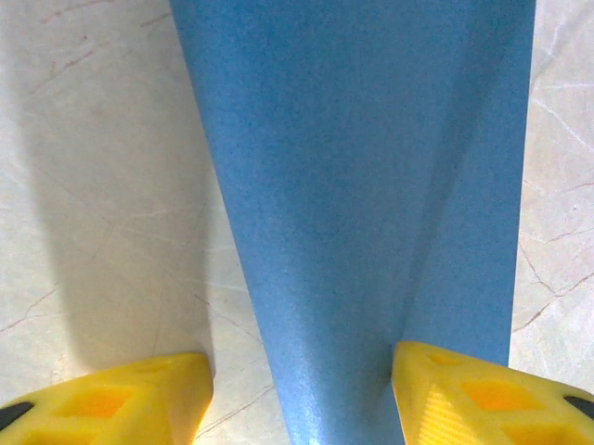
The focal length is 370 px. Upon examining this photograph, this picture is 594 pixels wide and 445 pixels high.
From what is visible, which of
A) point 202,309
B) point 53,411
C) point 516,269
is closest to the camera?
point 53,411

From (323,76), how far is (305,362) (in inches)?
2.61

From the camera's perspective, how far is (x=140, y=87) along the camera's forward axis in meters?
0.064

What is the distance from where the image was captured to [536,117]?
0.100m

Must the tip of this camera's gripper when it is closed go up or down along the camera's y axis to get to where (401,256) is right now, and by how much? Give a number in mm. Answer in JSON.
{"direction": "up", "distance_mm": 27}

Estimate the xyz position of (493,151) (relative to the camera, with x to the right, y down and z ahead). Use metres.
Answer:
(0.053, -0.019, 0.095)

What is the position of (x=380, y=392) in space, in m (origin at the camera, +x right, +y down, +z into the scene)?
(0.025, 0.048, 0.102)

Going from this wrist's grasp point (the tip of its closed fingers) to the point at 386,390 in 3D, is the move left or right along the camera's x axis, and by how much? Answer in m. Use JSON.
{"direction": "right", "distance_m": 0.026}

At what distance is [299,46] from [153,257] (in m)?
0.050

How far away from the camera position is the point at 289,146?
7.2cm

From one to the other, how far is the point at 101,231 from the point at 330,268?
49mm

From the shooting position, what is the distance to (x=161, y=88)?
65mm

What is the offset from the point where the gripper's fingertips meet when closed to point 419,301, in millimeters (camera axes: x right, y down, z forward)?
(34, -14, 7)

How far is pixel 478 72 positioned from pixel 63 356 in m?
0.112

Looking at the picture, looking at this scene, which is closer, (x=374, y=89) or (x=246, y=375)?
(x=374, y=89)

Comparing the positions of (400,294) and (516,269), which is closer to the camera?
(400,294)

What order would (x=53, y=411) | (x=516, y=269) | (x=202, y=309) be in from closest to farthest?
(x=53, y=411) < (x=202, y=309) < (x=516, y=269)

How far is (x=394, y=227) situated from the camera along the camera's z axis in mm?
88

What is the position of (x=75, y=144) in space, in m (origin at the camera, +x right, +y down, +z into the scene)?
(-0.038, -0.014, 0.063)

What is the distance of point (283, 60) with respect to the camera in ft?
0.218

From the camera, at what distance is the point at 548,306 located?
135mm

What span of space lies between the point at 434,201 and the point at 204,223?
5.6cm

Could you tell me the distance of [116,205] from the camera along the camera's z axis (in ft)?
0.227

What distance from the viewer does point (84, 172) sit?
65 mm

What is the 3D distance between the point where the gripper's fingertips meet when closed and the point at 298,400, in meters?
0.013

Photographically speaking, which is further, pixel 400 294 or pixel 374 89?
pixel 400 294
